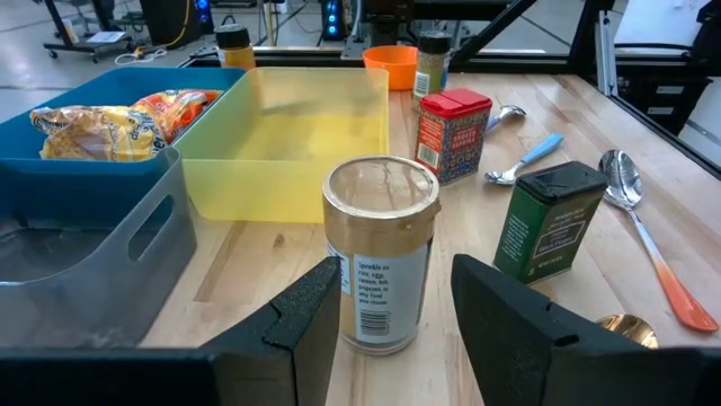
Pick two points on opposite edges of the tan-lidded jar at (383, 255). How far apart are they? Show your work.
Physical size: about 12.2 cm
Endpoints: (379, 155), (388, 354)
Apparent size = sqrt((388 - 379)^2 + (354 - 155)^2) = 199 px
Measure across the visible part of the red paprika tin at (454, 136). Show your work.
Physical size: about 7.1 cm
Endpoints: (417, 128), (482, 143)
Apparent size = sqrt((482 - 417)^2 + (143 - 128)^2) = 67 px
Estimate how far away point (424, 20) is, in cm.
120.5
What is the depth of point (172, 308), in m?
0.258
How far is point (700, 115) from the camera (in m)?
0.710
